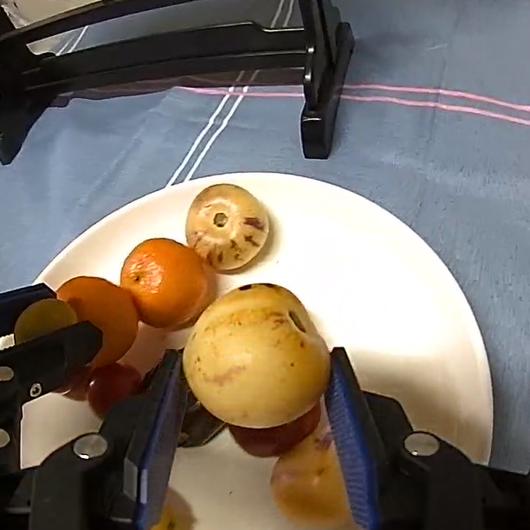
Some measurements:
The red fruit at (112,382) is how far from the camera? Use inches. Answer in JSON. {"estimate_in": 7.7}
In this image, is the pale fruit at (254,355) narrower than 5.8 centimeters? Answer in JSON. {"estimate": true}
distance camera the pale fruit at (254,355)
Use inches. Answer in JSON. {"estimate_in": 3.9}
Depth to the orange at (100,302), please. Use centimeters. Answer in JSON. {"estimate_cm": 19.1}
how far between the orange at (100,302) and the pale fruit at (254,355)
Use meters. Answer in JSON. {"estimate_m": 0.116}
